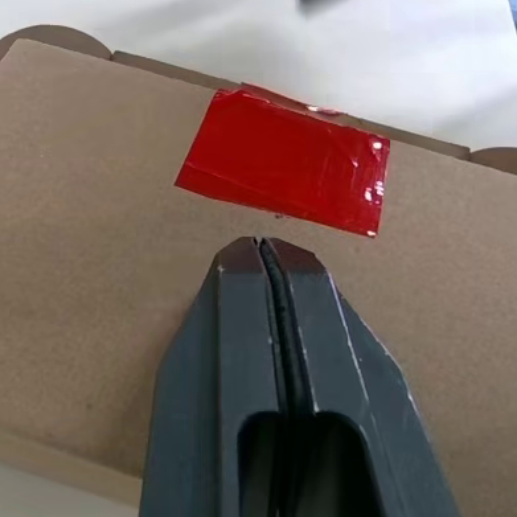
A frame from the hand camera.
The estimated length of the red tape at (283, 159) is 4.5 centimetres.
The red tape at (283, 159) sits 12.1 centimetres from the camera.
